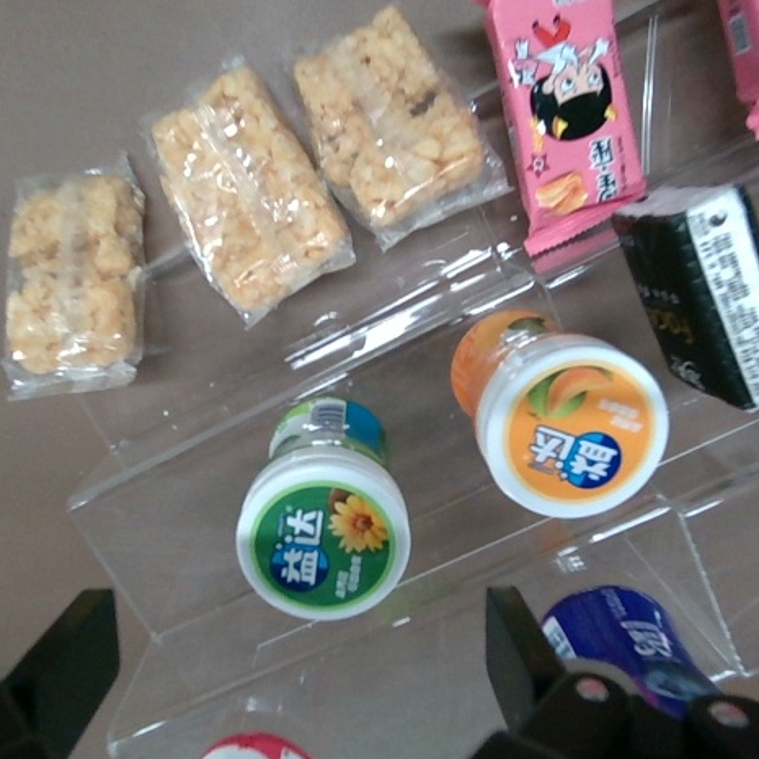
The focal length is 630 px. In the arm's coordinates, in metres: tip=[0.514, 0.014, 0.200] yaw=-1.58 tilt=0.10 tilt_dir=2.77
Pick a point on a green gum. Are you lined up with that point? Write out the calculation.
Green gum: pixel (324, 532)
Spot straight below the gripper: (320, 523)
Offset right in the image: about 0.001 m
Offset up in the image: about -0.004 m
Image right, in the arm's axes = (cos(yaw), sin(yaw)) = (cos(-1.58), sin(-1.58)) = (-0.009, -1.000)
Image up, in the arm's axes = (-sin(yaw), cos(yaw)) = (1.000, -0.009)
Move = offset right * image right + offset up * image up = 0.001 * (-0.009, -1.000) + (-0.004) * (1.000, -0.009) = (-0.004, -0.001) m
Goal = tip + move = (0.514, 0.014) + (-0.004, -0.001) = (0.510, 0.013) m
Distance to move = sqrt((-0.004)^2 + (-0.001)^2) = 0.004 m
Lined up (within 0.02 m)? 0.004 < 0.02, so yes
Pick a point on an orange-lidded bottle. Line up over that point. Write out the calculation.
Orange-lidded bottle: pixel (572, 431)
Spot straight below the gripper: (320, 523)
Offset right in the image: about 0.075 m
Offset up in the image: about 0.028 m
Image right, in the arm's axes = (cos(yaw), sin(yaw)) = (cos(-1.58), sin(-1.58)) = (-0.009, -1.000)
Image up, in the arm's axes = (-sin(yaw), cos(yaw)) = (1.000, -0.009)
Move = offset right * image right + offset up * image up = 0.075 * (-0.009, -1.000) + 0.028 * (1.000, -0.009) = (0.027, -0.075) m
Goal = tip + move = (0.514, 0.014) + (0.027, -0.075) = (0.541, -0.061) m
Distance to move = sqrt(0.027^2 + (-0.075)^2) = 0.080 m
Lined up before the move (within 0.02 m)? 0.080 >= 0.02, so no
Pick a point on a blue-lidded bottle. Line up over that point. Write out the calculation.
Blue-lidded bottle: pixel (625, 637)
Spot straight below the gripper: (320, 523)
Offset right in the image: about 0.093 m
Offset up in the image: about -0.037 m
Image right, in the arm's axes = (cos(yaw), sin(yaw)) = (cos(-1.58), sin(-1.58)) = (-0.009, -1.000)
Image up, in the arm's axes = (-sin(yaw), cos(yaw)) = (1.000, -0.009)
Move = offset right * image right + offset up * image up = 0.093 * (-0.009, -1.000) + (-0.037) * (1.000, -0.009) = (-0.038, -0.093) m
Goal = tip + move = (0.514, 0.014) + (-0.038, -0.093) = (0.476, -0.079) m
Distance to move = sqrt((-0.038)^2 + (-0.093)^2) = 0.100 m
Lined up before the move (within 0.02 m)? 0.100 >= 0.02, so no
